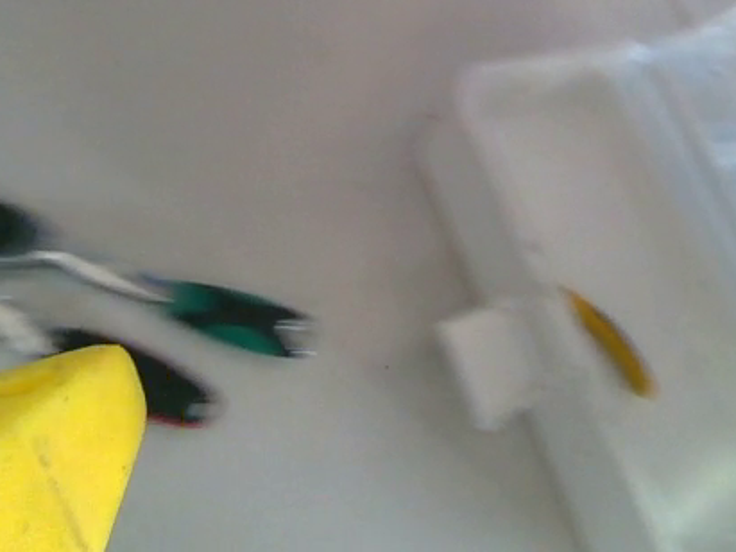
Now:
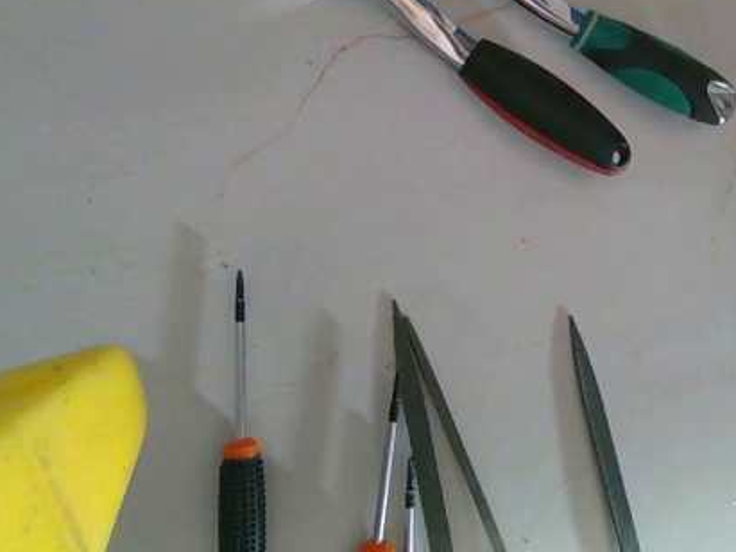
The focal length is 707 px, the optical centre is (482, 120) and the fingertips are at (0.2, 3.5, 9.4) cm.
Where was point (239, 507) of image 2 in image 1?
out of view
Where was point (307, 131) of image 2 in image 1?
out of view
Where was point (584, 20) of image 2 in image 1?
[172, 290]
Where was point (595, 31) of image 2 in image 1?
[183, 298]
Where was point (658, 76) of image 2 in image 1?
[245, 329]
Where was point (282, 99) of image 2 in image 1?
out of view
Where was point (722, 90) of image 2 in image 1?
[291, 329]
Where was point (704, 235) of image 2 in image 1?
[305, 455]
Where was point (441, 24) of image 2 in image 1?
[27, 324]
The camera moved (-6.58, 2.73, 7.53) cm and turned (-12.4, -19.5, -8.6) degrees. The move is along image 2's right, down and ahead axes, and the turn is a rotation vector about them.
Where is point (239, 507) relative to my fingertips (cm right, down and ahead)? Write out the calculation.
Same point in image 1: out of view, so can't triangulate
Depth ~ 20.3 cm
Right of the camera ~ -7.1 cm
Down from the camera ~ 11.3 cm
From the fingertips = (right, down, depth) - fingertips = (-7.1, 11.3, 20.3) - (0.2, 3.5, 9.4) = (-7.3, 7.8, 10.9) cm
If I closed now, would that point be between the fingertips? no
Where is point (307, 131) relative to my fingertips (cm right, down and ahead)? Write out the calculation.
Same point in image 1: out of view, so can't triangulate
Depth ~ 23.6 cm
Right of the camera = (x - centre x) * depth / focal length = (307 - 482) * 23.6 / 707 = -5.8 cm
Down from the camera = (y - centre y) * depth / focal length = (131 - 120) * 23.6 / 707 = 0.4 cm
From the fingertips = (right, down, depth) - fingertips = (-5.8, 0.4, 23.6) - (0.2, 3.5, 9.4) = (-6.0, -3.1, 14.2) cm
If I closed now, would that point be between the fingertips? no
